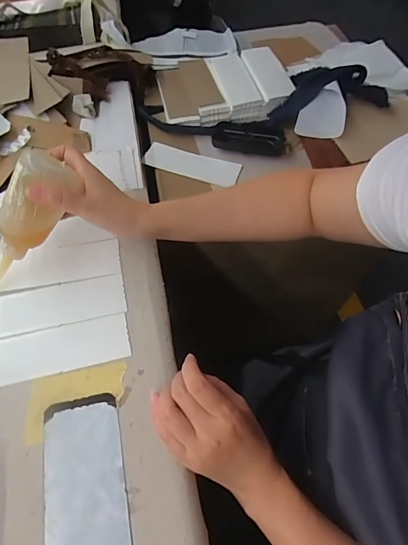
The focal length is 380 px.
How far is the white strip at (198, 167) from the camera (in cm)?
59.3
